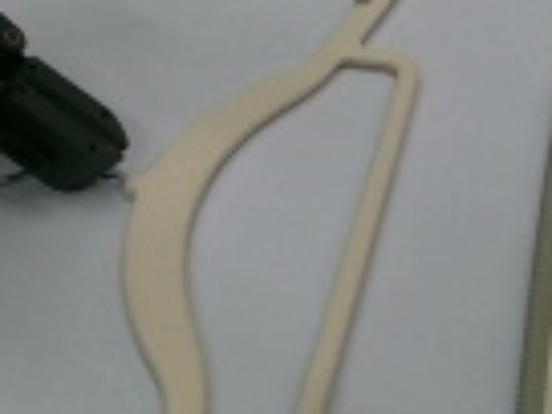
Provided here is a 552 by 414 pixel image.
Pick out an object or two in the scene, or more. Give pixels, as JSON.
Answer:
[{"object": "hanger", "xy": [355, 257]}]

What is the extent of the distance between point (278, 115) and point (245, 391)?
0.328ft

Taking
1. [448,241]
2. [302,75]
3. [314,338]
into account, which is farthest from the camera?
[302,75]

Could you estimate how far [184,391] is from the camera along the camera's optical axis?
0.713 feet

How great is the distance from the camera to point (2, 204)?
26.5cm

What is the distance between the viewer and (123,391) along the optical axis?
22.0 centimetres

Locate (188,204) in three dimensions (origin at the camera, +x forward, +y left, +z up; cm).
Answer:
(25.9, 2.6, 0.1)

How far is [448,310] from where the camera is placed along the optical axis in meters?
0.235

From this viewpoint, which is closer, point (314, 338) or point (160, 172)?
point (314, 338)

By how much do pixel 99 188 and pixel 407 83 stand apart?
0.105 metres

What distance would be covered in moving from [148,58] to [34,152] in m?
0.072

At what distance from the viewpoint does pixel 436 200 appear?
26.0 centimetres

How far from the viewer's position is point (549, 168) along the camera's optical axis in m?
0.266

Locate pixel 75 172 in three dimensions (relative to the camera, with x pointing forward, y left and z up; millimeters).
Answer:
(258, 60, 10)

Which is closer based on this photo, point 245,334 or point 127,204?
point 245,334

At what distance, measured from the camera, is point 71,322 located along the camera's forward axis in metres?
0.235

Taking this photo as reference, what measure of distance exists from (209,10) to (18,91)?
10.4cm

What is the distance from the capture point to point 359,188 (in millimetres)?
264
